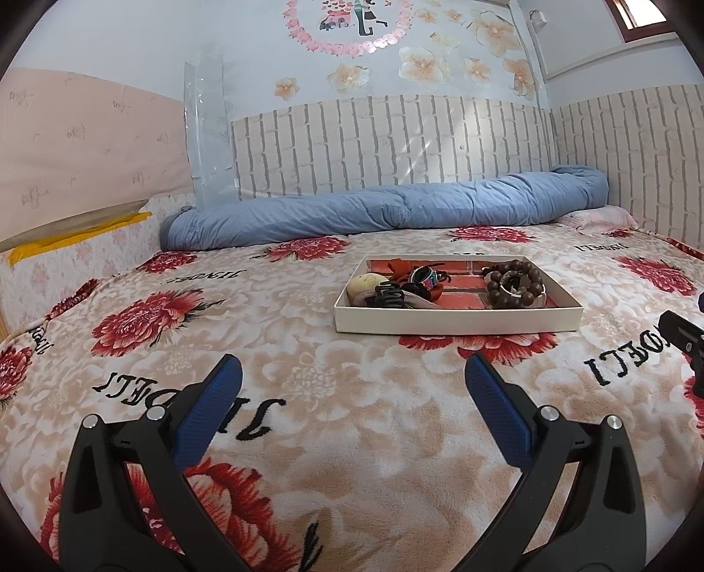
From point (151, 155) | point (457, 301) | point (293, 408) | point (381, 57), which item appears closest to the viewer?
point (293, 408)

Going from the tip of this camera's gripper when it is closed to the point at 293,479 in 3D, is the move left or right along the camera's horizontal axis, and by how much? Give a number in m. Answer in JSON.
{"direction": "left", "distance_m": 0.040}

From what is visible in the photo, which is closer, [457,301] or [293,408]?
[293,408]

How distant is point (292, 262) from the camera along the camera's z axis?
26.86 inches

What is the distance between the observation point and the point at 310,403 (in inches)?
8.96

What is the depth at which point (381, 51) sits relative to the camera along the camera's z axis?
1.045m

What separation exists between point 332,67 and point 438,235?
3.469ft

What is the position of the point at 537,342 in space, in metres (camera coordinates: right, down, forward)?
(0.221, 0.074, 0.265)

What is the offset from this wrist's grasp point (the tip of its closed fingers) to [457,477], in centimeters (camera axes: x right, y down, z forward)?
(7.1, 9.7, 0.6)

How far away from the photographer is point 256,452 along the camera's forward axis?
17.1cm

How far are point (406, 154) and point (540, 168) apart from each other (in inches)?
32.71

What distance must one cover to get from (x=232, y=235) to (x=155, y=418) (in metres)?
0.988

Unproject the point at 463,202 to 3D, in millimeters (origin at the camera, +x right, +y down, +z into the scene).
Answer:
(406, -282, 903)

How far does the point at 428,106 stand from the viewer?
1.149 meters

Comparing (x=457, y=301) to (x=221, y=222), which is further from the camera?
(x=221, y=222)

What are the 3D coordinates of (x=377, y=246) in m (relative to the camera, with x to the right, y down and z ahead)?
(0.070, -0.095, 0.750)

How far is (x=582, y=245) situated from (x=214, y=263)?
1.139 m

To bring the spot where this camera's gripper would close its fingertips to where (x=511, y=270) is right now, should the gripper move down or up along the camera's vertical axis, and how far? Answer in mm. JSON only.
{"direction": "up", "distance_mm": 49}

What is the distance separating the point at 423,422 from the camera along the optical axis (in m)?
0.195

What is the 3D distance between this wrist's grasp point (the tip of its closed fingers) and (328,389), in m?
0.135

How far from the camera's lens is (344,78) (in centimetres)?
111.0

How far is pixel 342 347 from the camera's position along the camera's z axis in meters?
0.312

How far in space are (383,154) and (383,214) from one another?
0.522 metres

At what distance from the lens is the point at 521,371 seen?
227mm

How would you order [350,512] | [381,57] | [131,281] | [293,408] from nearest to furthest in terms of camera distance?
[350,512] → [293,408] → [131,281] → [381,57]

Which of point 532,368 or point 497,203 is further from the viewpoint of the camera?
point 497,203

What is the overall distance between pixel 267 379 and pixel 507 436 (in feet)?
0.804
